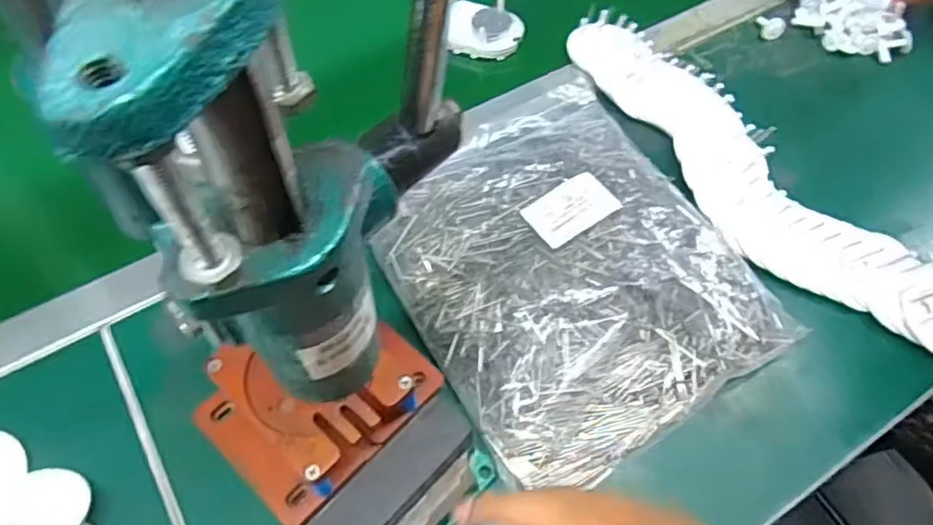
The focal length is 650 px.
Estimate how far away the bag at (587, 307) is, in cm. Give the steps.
Endpoints: (465, 132), (676, 426)
Physical size ~ 25.9 cm
Size in the image = sqrt((676 - 465)**2 + (426 - 132)**2) = 362 px
Depth = focal length * physical size / size in the image = 650 * 25.9 / 362 = 46.5 cm
